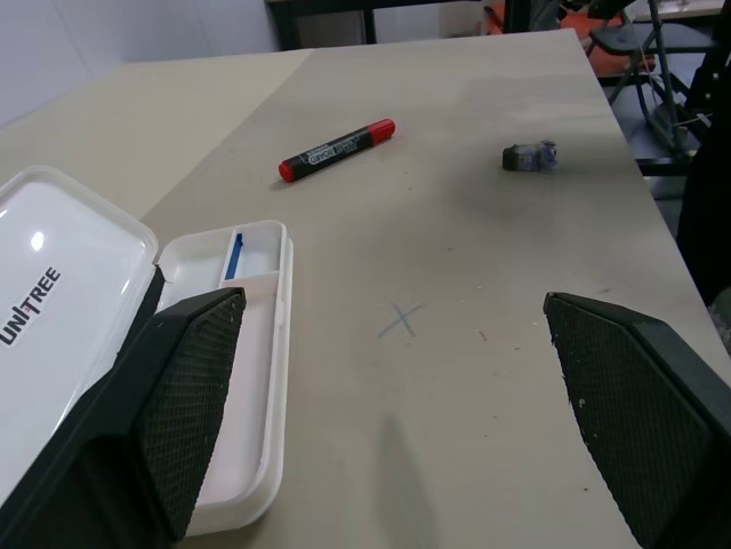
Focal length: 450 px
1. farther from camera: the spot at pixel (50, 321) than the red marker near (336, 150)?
no
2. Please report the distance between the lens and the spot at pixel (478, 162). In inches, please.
14.5
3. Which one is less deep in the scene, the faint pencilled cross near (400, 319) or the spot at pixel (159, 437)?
spot at pixel (159, 437)
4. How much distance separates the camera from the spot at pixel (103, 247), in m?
0.261
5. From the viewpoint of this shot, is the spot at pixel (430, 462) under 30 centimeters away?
yes
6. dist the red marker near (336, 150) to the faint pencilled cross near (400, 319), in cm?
20.8
